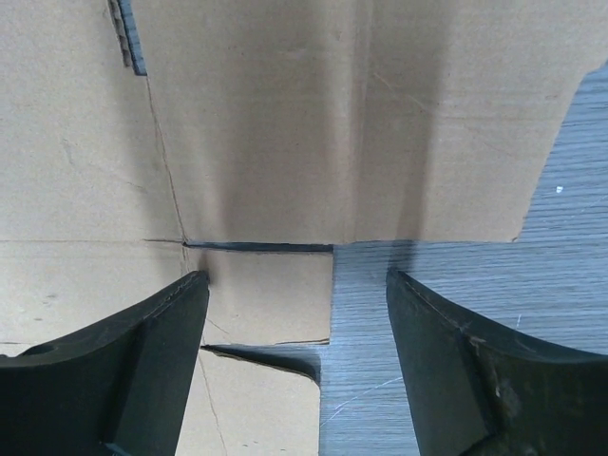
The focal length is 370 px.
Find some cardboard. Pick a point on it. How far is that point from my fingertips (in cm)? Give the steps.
Where the fingertips would meet: at (293, 277), depth ~ 14.9 cm
Cardboard: at (321, 121), depth ~ 11.6 cm
Forward = object depth - fingertip depth = 11.6 - 14.9 = -3.3 cm
Right of the fingertips ~ 0.9 cm
Down from the fingertips ~ -5.2 cm
Straight-line distance = sqrt(forward**2 + right**2 + down**2) = sqrt((-3.3)**2 + 0.9**2 + (-5.2)**2) = 6.2 cm
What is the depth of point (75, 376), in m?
0.06
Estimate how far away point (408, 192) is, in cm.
12.8
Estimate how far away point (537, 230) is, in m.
0.13
